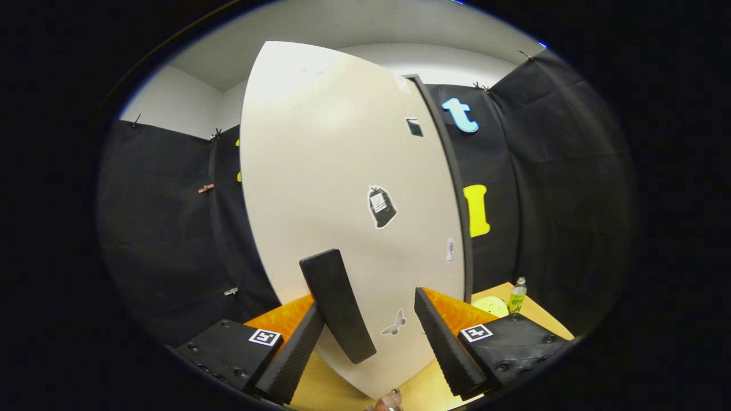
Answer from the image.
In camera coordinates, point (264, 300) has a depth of 835 mm.
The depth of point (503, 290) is 699 mm.
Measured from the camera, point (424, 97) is 340 mm away.
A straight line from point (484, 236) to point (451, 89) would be 1104 mm long.
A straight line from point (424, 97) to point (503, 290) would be 1014 mm long.
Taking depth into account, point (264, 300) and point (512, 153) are 1804 mm apart.
